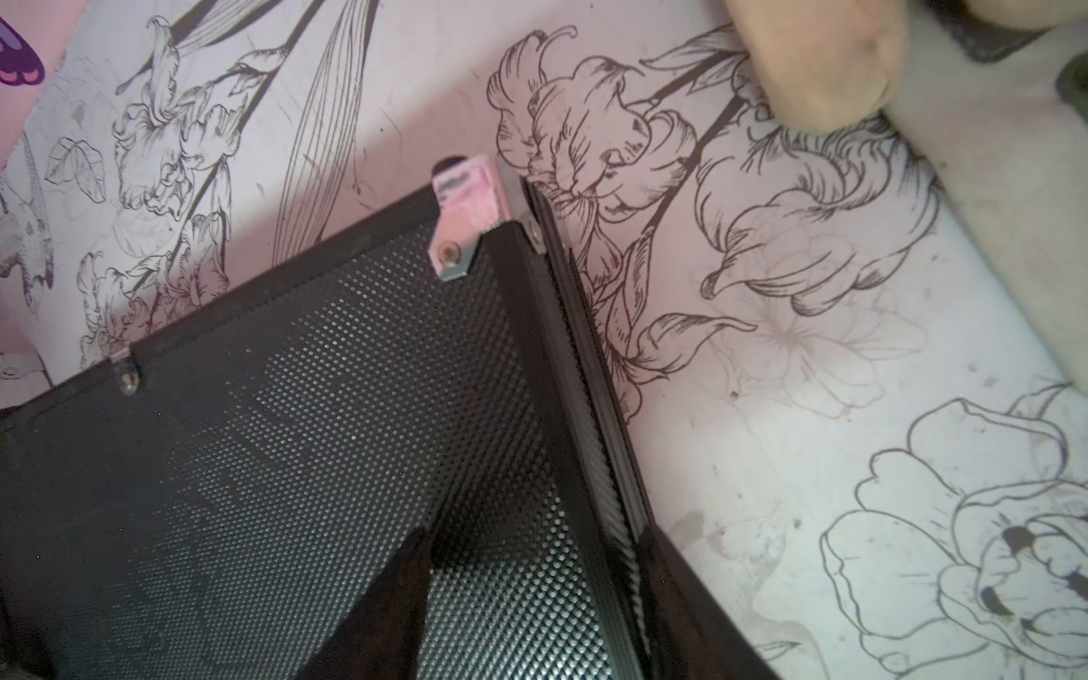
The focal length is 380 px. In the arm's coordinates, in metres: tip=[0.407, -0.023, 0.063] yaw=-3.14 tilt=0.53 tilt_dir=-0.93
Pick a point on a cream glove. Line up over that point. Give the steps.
Cream glove: pixel (824, 70)
Where the gripper would land: (536, 551)
Offset right in the picture ≈ 0.067 m
Offset up in the picture ≈ 0.117 m
Picture right, in the arm's axes = (cos(yaw), sin(yaw)) = (cos(-3.14), sin(-3.14)) = (-1.000, -0.002)
Picture up, in the arm's axes = (-sin(yaw), cos(yaw)) = (0.002, -1.000)
Move = offset right × picture right + offset up × picture up = 0.067 × (-1.000, -0.002) + 0.117 × (0.002, -1.000) = (-0.067, -0.117) m
New position = tip + move = (0.407, -0.023) + (-0.067, -0.117) = (0.340, -0.140) m
Distance to move = √((-0.067)² + (-0.117)²) = 0.135 m
Lined up before moving (within 0.02 m)? 0.135 ≥ 0.02, so no
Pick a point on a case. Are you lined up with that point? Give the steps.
Case: pixel (266, 441)
Where the gripper would land: (536, 551)
Offset right in the picture ≈ -0.082 m
Offset up in the picture ≈ 0.019 m
Picture right, in the arm's axes = (cos(yaw), sin(yaw)) = (cos(-3.14), sin(-3.14)) = (-1.000, -0.002)
Picture up, in the arm's axes = (-sin(yaw), cos(yaw)) = (0.002, -1.000)
Move = offset right × picture right + offset up × picture up = -0.082 × (-1.000, -0.002) + 0.019 × (0.002, -1.000) = (0.082, -0.019) m
New position = tip + move = (0.407, -0.023) + (0.082, -0.019) = (0.489, -0.042) m
Distance to move = √(0.082² + (-0.019)²) = 0.084 m
Lined up (within 0.02 m)? 0.084 ≥ 0.02, so no
